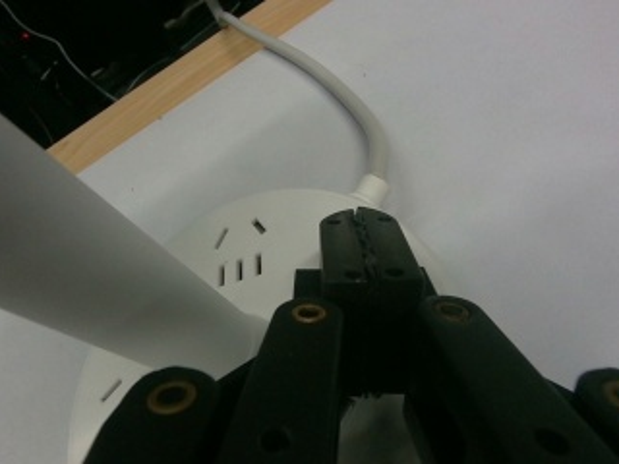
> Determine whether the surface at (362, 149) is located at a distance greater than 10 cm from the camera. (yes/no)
yes
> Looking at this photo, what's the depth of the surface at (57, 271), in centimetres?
roughly 6.3 cm
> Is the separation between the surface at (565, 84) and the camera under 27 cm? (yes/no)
yes
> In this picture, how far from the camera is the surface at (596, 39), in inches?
roughly 6.3 in
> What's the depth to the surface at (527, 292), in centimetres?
roughly 12.0 cm
